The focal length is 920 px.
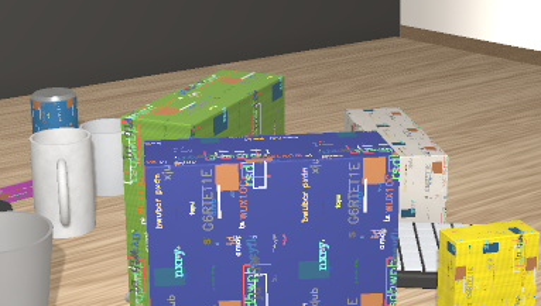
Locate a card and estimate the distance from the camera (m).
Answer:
[9,192], 1.112 m

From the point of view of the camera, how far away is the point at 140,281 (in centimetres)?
70.8

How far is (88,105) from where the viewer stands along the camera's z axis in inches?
59.43

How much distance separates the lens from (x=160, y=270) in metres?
0.596

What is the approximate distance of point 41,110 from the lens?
1.026m

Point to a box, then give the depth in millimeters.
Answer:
(486, 282), 770 millimeters

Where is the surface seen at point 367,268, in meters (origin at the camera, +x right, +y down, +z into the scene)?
(0.062, 0.075, 0.615)

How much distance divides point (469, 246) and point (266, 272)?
0.715 feet

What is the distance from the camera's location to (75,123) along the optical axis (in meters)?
1.049

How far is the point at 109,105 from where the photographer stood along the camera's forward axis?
59.40 inches

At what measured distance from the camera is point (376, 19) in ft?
6.570

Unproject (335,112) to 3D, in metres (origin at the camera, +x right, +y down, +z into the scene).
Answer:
(0.100, -0.065, 1.459)

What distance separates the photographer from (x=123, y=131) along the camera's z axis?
0.675 m
